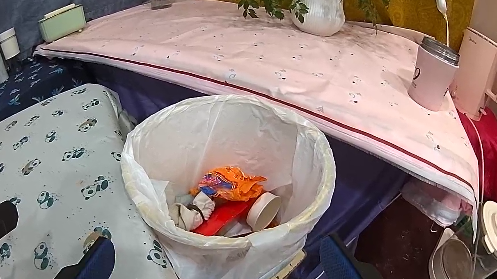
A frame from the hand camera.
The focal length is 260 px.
Input: An arm moving in from the image's left side grabs the first object it reaches horizontally. Which is it, the potted plant or the crumpled grey-white wad?
Output: the crumpled grey-white wad
Input: If a scanner moves across this frame right to left, which of the orange wrapper or the potted plant gets scanned earlier?
Output: the potted plant
